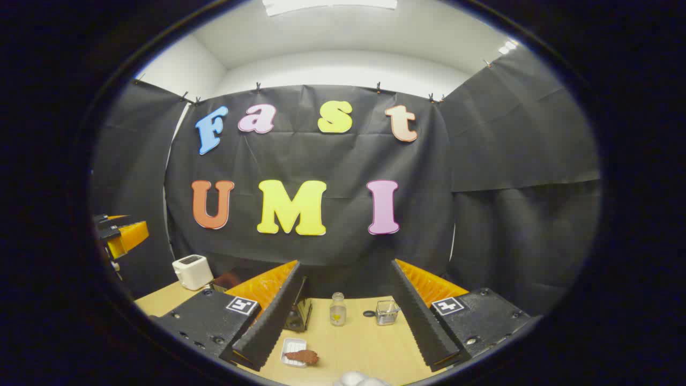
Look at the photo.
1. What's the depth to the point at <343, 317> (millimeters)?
About 469 mm.
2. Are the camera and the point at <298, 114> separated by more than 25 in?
Yes.
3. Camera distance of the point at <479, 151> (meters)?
About 0.597 m.
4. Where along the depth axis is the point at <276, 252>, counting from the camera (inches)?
About 30.8 in.
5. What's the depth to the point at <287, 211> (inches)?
About 32.0 in.
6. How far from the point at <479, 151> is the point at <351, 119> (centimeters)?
About 71.6 cm.
